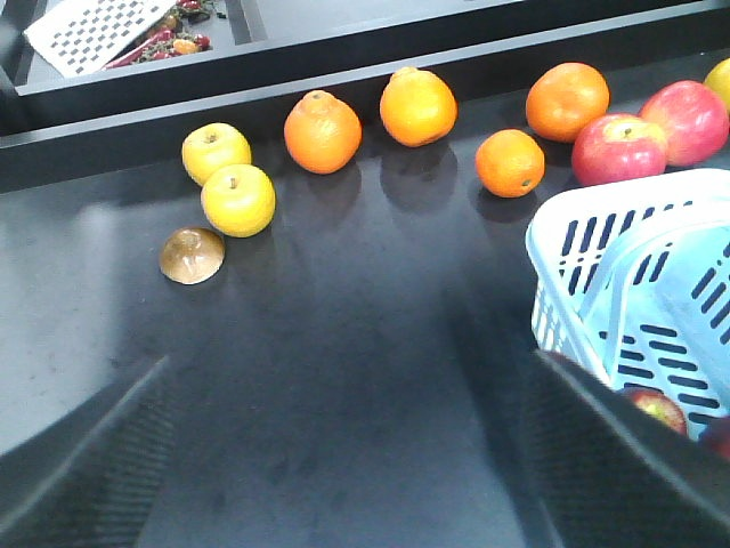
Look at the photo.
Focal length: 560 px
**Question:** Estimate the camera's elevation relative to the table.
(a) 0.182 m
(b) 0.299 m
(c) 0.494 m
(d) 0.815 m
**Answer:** c

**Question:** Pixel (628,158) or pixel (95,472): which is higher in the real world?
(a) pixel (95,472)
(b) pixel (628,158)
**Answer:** a

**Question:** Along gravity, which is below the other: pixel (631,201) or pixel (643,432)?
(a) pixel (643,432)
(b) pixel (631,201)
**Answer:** b

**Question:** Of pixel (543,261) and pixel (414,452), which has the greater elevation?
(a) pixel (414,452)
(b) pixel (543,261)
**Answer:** b

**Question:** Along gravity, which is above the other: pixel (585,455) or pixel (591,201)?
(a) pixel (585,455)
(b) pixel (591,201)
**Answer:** a

